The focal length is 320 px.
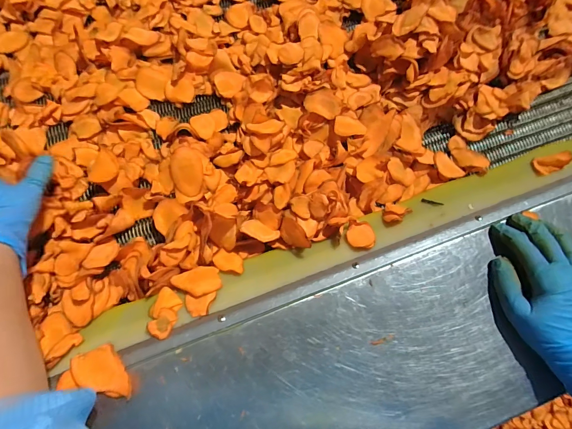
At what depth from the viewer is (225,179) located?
1.468ft

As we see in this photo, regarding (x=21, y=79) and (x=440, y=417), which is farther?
(x=21, y=79)

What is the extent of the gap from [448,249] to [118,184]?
426 millimetres

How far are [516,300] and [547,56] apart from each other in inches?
16.58

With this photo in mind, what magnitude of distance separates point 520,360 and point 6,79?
2.609 feet

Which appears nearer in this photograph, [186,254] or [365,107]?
[186,254]

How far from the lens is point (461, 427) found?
32.3 cm

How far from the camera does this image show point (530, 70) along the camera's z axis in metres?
0.49

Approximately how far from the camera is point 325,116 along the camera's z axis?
453 mm

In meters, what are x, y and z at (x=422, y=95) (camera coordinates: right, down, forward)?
(0.195, -0.170, 0.457)

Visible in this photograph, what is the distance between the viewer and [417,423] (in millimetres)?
322

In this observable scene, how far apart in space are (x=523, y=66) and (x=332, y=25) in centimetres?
29.7

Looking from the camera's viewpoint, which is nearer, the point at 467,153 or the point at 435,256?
the point at 435,256

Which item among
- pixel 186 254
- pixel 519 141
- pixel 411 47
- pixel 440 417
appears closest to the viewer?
pixel 440 417

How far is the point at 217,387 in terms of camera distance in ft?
1.09

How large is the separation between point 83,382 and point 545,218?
0.55m

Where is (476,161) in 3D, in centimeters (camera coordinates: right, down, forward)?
(27.2, -7.5, 45.9)

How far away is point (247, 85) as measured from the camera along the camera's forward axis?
484 millimetres

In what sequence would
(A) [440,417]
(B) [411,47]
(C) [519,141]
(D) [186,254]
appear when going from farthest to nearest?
1. (C) [519,141]
2. (B) [411,47]
3. (D) [186,254]
4. (A) [440,417]

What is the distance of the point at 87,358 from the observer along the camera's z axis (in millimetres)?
336

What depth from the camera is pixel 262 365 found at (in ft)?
1.11

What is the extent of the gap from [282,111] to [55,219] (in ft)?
1.10

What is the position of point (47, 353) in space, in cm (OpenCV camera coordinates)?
(-26.5, 15.5, 35.6)
